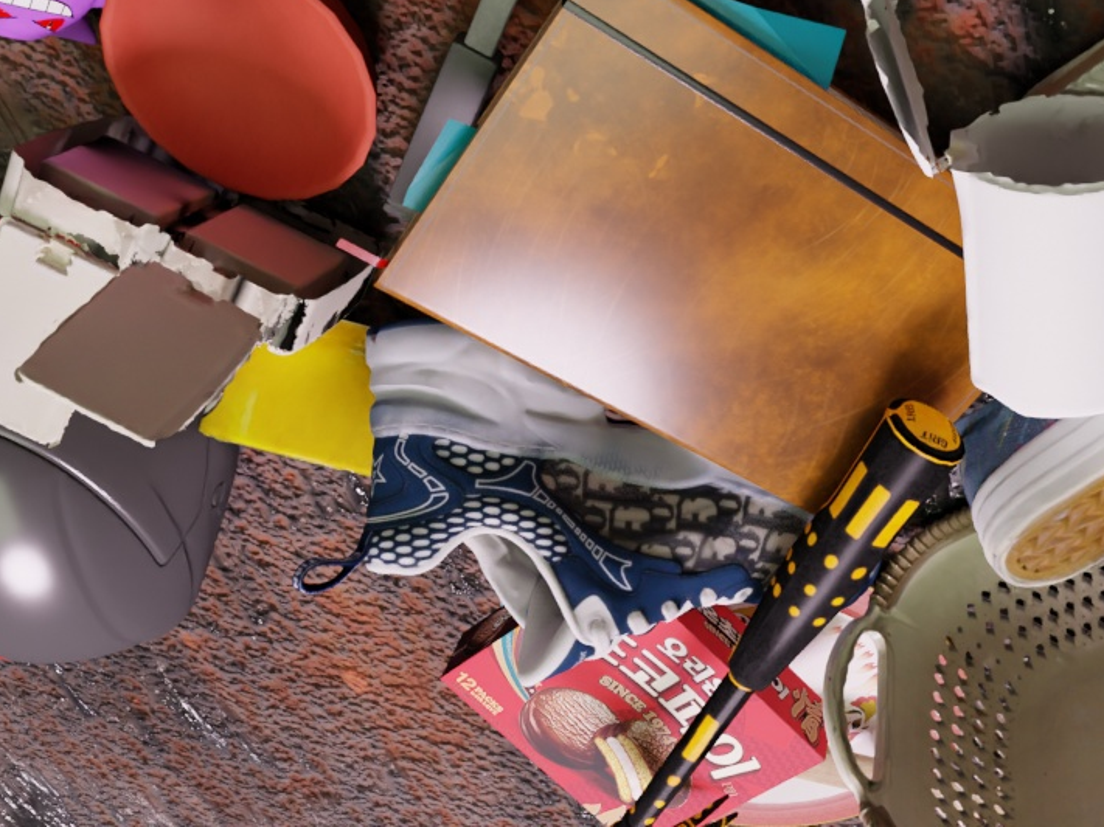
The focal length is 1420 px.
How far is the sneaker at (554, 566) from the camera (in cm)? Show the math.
Opposite edges: (364, 344), (802, 530)
Real size across the line of sight ≈ 21.1 cm
Apparent size = sqrt((802 - 364)^2 + (530 - 344)^2) = 476 px
Depth = focal length * real size / apparent size = 1420 * 21.1 / 476 = 62.9 cm
